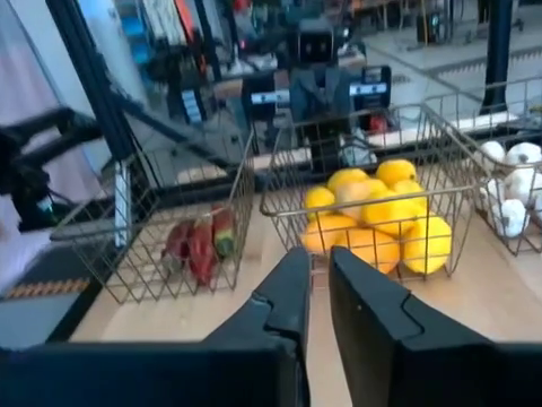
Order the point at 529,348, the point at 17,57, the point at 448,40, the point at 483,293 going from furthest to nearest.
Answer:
1. the point at 448,40
2. the point at 17,57
3. the point at 483,293
4. the point at 529,348

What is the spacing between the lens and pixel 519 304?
0.340m

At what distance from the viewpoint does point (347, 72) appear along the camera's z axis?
458 millimetres

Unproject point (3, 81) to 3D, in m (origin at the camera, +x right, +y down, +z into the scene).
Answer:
(-1.646, -0.749, 2.280)

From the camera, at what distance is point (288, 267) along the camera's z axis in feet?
0.294

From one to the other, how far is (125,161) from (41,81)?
7.895 feet

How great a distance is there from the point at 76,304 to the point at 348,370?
507 millimetres

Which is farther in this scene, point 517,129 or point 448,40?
point 448,40

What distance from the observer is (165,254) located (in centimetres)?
51.5

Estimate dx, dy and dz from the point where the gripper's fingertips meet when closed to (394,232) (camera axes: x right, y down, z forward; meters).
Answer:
(0.119, 0.013, 0.280)

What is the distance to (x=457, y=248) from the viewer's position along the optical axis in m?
0.427

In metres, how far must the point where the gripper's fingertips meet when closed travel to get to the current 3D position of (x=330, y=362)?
0.261

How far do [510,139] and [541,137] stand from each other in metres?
0.048

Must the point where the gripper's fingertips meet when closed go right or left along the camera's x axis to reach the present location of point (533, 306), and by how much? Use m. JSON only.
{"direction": "right", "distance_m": 0.233}

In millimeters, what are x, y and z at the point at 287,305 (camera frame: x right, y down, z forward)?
(3, 19, 70)

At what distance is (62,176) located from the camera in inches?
106.15

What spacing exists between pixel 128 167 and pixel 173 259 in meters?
0.245

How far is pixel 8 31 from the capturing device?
231.4 cm

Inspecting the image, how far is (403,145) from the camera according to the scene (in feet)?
2.203

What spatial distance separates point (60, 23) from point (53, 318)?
16.90 inches

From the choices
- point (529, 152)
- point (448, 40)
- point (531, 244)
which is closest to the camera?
point (531, 244)

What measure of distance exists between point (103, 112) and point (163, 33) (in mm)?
3334

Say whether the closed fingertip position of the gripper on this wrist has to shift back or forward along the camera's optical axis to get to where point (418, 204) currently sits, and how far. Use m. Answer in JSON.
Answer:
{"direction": "forward", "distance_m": 0.303}

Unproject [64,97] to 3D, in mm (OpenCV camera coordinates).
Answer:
(-1481, -760, 2656)

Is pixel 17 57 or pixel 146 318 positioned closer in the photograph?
pixel 146 318

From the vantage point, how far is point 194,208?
0.682 metres
